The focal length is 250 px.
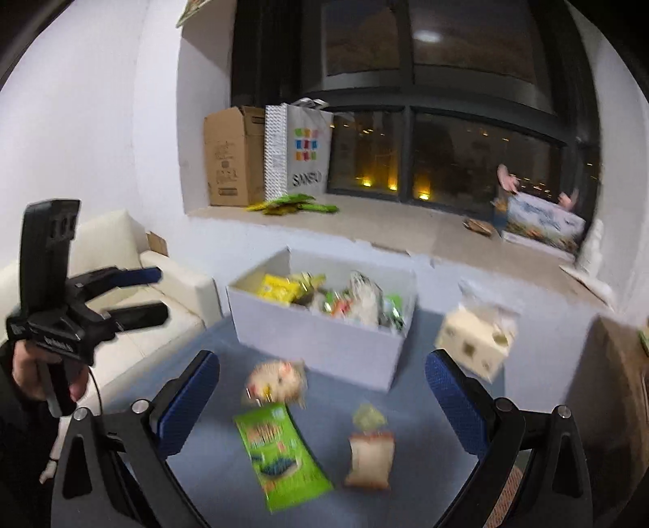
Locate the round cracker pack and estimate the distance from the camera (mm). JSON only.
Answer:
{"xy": [278, 382], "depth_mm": 346}

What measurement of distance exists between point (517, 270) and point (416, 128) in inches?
27.88

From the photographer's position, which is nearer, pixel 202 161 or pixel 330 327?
pixel 330 327

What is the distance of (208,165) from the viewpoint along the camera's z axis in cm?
86.9

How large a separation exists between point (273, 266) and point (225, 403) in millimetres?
288

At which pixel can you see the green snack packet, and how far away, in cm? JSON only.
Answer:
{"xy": [282, 453], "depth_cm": 25.1}

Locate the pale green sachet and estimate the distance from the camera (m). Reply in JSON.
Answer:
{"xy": [368, 416], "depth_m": 0.307}

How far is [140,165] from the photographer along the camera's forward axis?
3.090 ft

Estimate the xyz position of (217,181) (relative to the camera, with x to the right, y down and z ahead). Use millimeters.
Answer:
(-411, -399, 887)

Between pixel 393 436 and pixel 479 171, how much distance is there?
0.956 metres

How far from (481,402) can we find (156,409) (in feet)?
0.357

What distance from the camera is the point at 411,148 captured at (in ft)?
2.806

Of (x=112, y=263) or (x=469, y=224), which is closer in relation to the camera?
(x=469, y=224)

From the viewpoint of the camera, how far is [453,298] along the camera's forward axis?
1.631 feet

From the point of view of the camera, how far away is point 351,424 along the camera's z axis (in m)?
0.301

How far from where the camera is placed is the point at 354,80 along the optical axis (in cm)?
89.2

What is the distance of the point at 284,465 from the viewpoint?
23.4cm

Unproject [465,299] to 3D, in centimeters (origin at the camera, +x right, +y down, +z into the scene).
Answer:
(25.6, 3.4, 38.7)

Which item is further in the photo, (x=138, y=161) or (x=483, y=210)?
(x=138, y=161)

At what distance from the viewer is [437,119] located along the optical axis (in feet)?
2.488

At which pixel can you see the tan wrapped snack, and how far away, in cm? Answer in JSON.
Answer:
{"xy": [371, 461], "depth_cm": 23.7}
